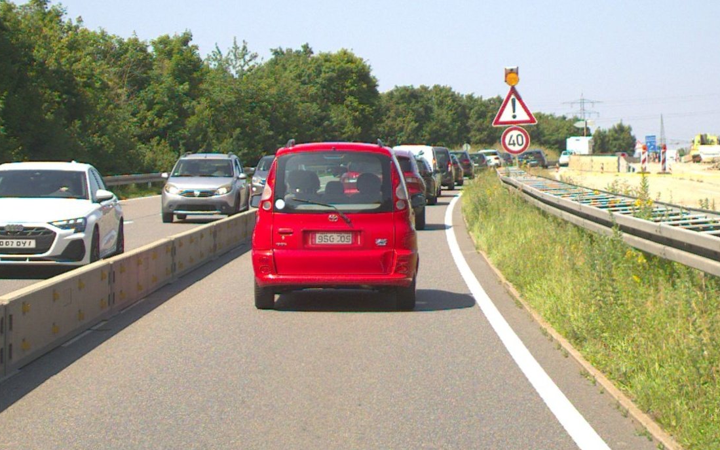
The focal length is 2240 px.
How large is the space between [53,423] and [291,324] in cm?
742

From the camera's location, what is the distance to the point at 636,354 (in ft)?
51.8

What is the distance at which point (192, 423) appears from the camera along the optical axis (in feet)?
42.4

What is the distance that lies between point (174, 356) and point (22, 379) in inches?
85.9

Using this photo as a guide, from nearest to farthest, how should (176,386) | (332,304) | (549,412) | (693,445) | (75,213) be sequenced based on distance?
1. (693,445)
2. (549,412)
3. (176,386)
4. (332,304)
5. (75,213)

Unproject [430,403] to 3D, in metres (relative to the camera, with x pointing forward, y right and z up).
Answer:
(14.06, 0.44, -1.11)

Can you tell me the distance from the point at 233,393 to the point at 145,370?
1774 millimetres

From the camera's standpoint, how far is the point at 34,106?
73.8 m

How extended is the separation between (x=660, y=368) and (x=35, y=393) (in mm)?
4013

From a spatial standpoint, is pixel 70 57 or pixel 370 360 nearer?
pixel 370 360

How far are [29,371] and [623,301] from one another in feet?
15.4

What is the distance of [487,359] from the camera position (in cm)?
1705

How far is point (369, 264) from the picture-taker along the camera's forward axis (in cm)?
2148

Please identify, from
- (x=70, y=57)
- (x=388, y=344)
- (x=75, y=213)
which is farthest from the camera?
(x=70, y=57)

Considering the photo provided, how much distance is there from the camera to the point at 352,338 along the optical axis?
61.3ft

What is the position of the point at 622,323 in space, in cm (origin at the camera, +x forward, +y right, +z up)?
(1707, 200, -75)

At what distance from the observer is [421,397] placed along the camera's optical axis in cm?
1429

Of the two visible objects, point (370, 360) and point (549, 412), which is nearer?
point (549, 412)

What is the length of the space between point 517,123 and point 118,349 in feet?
136

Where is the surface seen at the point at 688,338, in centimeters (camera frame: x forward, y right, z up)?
(1552, 227, -78)

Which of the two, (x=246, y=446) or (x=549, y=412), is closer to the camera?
(x=246, y=446)

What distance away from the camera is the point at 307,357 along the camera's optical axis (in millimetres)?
17140

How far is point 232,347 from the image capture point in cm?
1787
